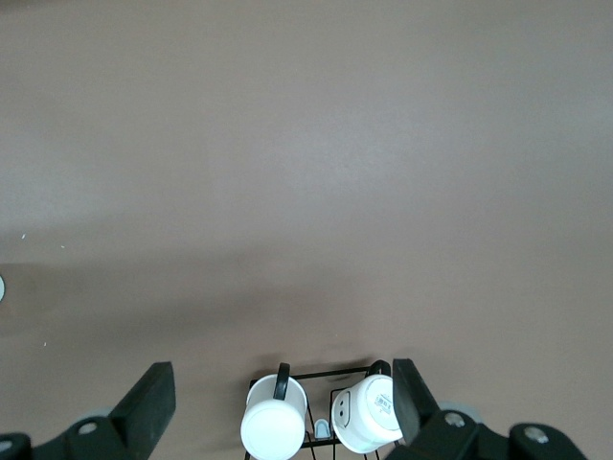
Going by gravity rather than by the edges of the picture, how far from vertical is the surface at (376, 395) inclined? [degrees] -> 41
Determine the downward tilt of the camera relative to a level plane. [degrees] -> 84
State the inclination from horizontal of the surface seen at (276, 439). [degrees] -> 2
